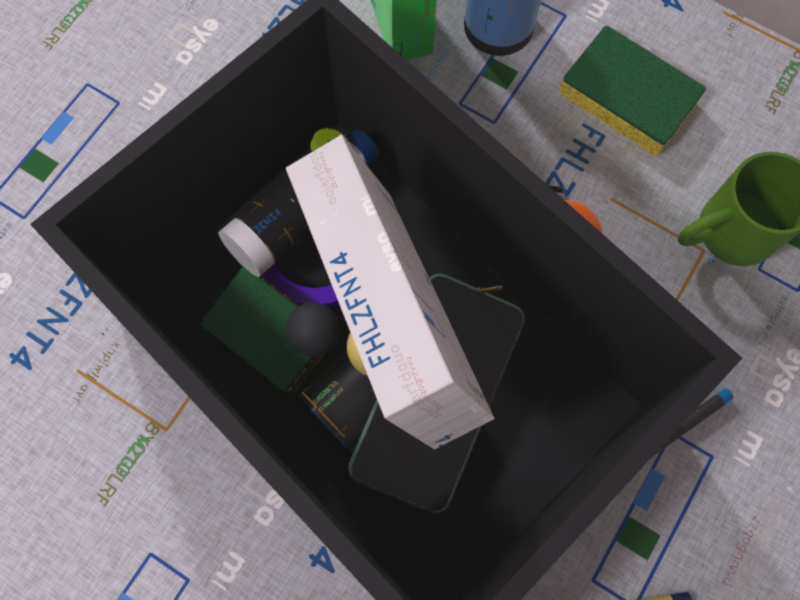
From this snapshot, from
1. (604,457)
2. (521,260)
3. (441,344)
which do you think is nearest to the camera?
(441,344)

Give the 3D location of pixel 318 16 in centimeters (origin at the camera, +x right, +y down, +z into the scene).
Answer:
(-5.8, -20.2, 60.1)

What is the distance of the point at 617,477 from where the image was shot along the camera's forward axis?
0.500m

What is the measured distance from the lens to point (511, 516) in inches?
25.78

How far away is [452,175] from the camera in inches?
25.07

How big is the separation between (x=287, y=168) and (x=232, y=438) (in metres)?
0.171

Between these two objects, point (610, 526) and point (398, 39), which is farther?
point (398, 39)

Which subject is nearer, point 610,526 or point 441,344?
point 441,344

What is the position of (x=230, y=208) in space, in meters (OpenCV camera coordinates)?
(-0.144, -0.078, 0.717)

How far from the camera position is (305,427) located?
67.5 centimetres

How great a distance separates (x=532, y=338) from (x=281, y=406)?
21.3 centimetres

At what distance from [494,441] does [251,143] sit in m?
0.304

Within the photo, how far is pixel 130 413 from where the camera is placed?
0.680 meters

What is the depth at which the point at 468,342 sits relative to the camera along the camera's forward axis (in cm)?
59.8

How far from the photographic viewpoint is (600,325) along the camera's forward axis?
0.626 metres

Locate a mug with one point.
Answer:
[761,200]

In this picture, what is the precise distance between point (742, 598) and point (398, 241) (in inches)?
15.38

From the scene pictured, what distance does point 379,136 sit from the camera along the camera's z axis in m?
0.698
